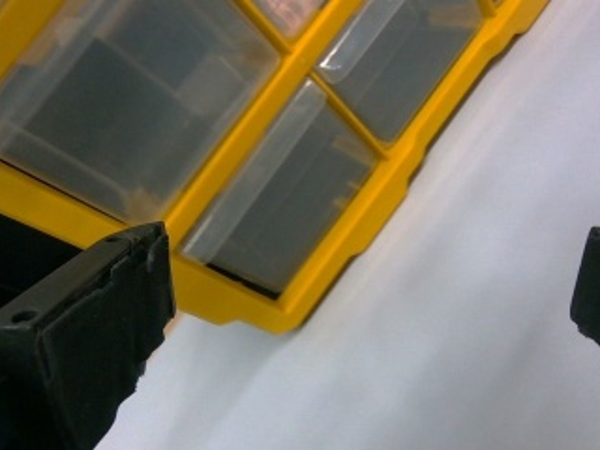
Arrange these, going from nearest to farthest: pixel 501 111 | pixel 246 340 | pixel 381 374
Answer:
pixel 381 374 → pixel 501 111 → pixel 246 340

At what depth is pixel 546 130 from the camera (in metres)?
0.23

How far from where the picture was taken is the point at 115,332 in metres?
0.07

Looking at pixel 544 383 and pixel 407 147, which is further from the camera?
pixel 407 147

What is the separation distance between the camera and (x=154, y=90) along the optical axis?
0.19m

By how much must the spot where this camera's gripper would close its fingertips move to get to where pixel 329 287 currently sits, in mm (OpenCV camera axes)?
(1, 36, 169)

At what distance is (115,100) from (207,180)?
5.4 cm

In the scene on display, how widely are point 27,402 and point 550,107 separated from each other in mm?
271

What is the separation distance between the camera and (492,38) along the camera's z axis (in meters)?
0.26

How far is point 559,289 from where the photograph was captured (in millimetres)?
182

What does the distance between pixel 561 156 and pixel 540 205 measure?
3.1cm

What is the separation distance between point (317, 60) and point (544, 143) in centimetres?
13.7

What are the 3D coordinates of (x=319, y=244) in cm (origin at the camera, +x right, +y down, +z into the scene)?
(1.4, 1.3, 27.1)

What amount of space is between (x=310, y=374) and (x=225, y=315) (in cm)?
6.7

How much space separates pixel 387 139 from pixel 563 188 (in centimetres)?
10.7

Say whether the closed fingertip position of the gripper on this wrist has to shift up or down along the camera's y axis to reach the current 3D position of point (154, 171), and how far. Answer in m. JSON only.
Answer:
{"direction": "up", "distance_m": 0.033}

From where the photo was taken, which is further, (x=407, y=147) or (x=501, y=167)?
(x=407, y=147)

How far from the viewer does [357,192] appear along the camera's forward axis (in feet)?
0.88

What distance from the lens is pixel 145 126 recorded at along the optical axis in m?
0.19

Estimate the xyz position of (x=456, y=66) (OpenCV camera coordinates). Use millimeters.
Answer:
(105, -106, 265)

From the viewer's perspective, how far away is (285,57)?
8.26 inches

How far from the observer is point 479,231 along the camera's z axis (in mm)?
225

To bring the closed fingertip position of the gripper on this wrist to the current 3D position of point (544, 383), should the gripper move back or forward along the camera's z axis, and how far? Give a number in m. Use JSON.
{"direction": "forward", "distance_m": 0.057}

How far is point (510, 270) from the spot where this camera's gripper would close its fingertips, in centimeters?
12.9

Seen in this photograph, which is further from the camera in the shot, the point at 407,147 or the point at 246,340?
the point at 246,340

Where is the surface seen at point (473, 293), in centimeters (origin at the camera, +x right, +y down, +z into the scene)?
(9.3, 3.7, 21.1)

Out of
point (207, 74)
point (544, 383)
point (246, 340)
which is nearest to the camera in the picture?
point (544, 383)
